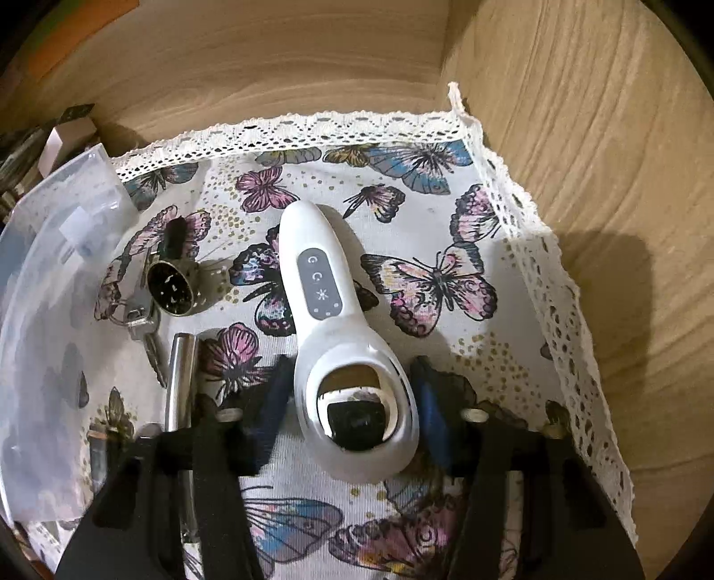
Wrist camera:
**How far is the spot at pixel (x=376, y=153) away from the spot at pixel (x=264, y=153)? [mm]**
94 mm

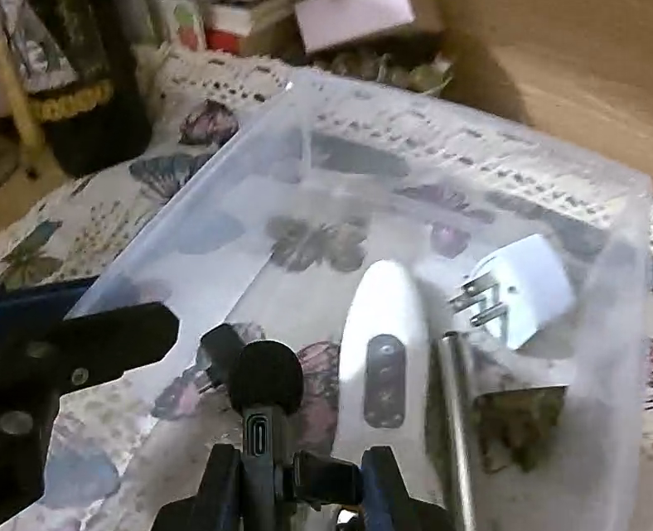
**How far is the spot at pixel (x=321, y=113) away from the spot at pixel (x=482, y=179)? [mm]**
96 mm

